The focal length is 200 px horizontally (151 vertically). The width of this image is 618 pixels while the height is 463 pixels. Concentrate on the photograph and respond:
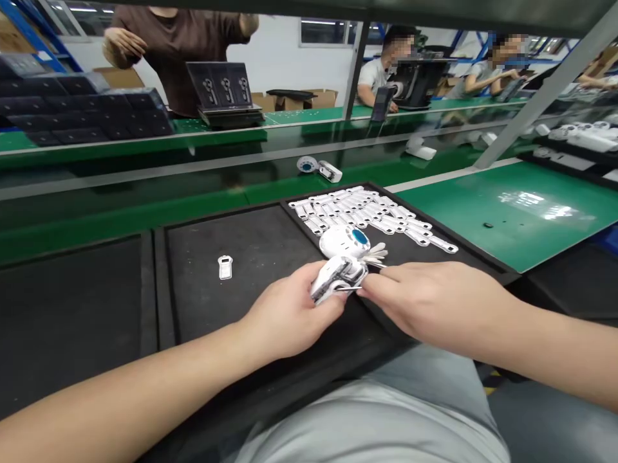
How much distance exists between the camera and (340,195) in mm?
528

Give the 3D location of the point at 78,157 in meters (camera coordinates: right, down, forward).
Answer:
(-1.060, -0.452, 0.900)

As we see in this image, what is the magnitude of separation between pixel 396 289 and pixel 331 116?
139.1 cm

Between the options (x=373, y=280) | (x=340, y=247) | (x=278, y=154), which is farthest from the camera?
(x=278, y=154)

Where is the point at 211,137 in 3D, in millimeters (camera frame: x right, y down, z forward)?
(-489, -623, 987)

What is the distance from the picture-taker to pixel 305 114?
1195 millimetres

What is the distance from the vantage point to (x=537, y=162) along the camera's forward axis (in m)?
0.76

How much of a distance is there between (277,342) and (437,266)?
16.3cm

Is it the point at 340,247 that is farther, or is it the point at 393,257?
the point at 393,257

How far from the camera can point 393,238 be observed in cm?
43.0

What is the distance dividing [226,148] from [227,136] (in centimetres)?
19.3

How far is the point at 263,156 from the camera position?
45.99 inches

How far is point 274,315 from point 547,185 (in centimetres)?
96.4

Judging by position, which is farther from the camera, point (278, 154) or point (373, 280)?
point (278, 154)

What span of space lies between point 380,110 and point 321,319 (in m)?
1.42

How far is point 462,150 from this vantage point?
959 mm

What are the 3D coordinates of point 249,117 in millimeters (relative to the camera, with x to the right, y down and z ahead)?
(-291, -736, 956)

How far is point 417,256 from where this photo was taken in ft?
1.30

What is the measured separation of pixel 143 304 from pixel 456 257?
54.6 cm

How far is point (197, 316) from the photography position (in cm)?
29.6

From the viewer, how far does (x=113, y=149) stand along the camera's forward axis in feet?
2.97

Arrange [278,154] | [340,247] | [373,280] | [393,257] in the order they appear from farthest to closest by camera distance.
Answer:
[278,154], [393,257], [340,247], [373,280]
